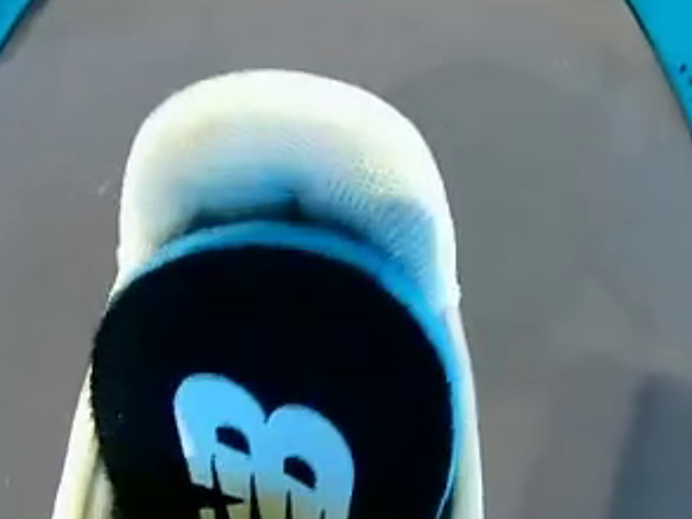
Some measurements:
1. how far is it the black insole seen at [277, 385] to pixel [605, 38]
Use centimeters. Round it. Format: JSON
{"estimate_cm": 33}
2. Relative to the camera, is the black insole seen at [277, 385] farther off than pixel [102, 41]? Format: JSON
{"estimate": false}
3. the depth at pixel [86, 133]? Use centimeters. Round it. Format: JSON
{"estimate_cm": 19}
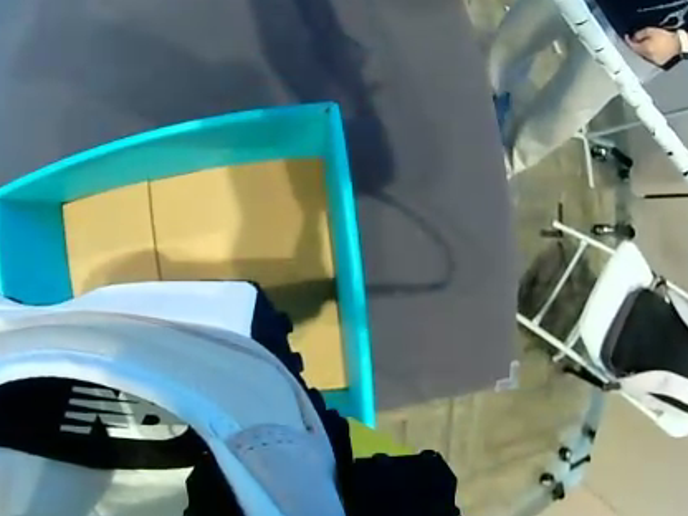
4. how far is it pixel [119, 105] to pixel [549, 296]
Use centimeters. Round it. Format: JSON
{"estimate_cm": 154}
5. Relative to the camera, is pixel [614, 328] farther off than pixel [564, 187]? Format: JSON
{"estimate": false}
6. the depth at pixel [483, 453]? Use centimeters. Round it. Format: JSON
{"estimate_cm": 133}
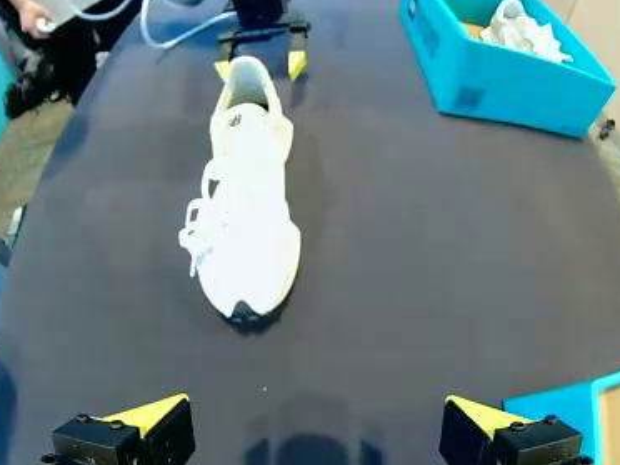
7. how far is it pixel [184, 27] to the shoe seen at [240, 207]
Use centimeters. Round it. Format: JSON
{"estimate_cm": 60}
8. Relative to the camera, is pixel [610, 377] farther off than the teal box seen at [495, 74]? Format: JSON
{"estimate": false}
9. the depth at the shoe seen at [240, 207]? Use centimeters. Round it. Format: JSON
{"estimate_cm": 31}
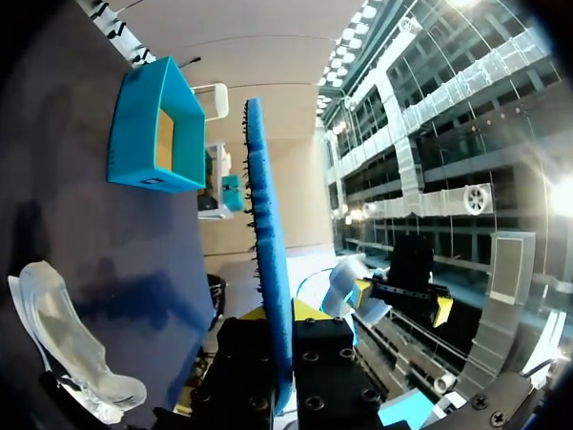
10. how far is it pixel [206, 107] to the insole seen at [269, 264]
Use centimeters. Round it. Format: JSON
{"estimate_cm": 261}
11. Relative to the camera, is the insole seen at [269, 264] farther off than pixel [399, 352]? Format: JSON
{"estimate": false}
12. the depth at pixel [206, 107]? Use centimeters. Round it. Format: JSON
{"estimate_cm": 208}
